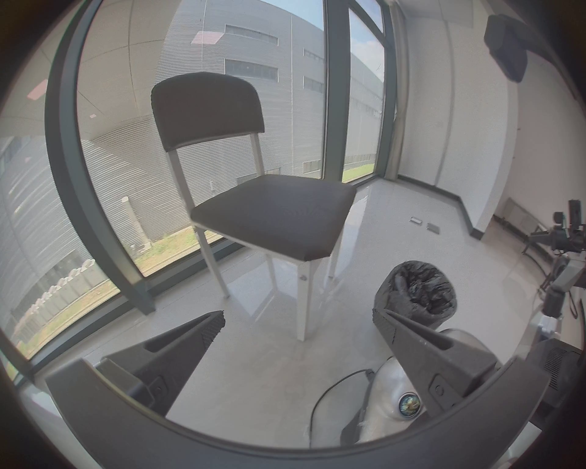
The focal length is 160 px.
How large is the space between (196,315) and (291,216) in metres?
0.587

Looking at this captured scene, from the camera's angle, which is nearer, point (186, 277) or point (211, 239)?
point (186, 277)

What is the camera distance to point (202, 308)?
574 mm

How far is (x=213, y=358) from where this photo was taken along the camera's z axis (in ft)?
1.381

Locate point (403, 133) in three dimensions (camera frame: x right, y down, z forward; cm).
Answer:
(157.7, -144.6, 169.9)

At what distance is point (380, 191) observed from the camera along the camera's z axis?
5.559 feet

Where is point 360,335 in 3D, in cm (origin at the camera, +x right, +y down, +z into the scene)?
(24.9, 36.7, 49.3)

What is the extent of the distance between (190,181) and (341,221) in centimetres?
66.1

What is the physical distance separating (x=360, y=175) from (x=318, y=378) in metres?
2.122

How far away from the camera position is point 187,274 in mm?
691

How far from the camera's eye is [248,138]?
0.714 metres

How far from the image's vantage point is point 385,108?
5.309ft

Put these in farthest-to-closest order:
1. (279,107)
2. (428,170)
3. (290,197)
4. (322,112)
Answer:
(428,170) > (322,112) > (279,107) > (290,197)

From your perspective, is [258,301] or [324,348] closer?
[324,348]

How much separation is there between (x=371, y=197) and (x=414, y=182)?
1.337m

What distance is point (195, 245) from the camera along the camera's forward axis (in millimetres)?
776

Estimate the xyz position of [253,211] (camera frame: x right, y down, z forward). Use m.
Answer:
(-0.086, -0.052, 0.341)

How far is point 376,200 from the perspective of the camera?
1466 millimetres

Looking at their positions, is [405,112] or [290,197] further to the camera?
[405,112]

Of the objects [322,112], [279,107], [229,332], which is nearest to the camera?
[229,332]

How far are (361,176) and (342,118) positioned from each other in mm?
1146

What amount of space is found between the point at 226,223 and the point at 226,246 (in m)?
0.556

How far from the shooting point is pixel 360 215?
1.209m
